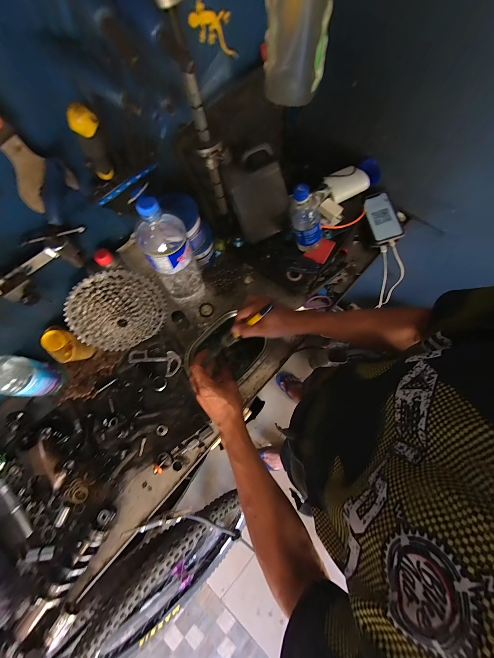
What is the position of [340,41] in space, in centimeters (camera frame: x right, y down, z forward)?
(14.7, -45.4, 39.6)

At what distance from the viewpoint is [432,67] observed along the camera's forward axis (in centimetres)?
40.3

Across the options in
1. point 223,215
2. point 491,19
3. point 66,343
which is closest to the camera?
point 491,19

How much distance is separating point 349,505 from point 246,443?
0.202 metres

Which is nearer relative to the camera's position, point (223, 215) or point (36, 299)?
point (36, 299)

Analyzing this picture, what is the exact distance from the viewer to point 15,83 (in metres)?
0.302

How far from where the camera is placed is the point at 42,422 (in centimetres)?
55.7

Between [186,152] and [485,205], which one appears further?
[485,205]

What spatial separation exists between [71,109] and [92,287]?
0.979 feet

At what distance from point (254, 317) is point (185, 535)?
0.691 meters

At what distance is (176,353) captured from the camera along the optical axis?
0.620 m

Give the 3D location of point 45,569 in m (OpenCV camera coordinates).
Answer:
(-0.388, 0.462, 0.482)

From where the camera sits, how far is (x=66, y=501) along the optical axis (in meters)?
0.512

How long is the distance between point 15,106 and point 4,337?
0.388 m

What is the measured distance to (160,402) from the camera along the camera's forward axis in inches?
22.83

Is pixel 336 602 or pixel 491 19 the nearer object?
pixel 336 602

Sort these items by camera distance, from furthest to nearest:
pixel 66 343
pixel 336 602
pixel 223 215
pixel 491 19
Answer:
pixel 223 215 > pixel 66 343 > pixel 491 19 > pixel 336 602

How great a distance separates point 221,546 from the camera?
3.781 feet

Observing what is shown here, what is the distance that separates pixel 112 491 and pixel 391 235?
0.892 m

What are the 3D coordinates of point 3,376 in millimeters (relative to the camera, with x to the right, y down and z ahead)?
(-454, 89, 467)

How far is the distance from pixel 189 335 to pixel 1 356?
36.7 centimetres

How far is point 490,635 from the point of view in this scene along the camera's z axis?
130 mm

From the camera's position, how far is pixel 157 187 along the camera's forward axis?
50.9 cm
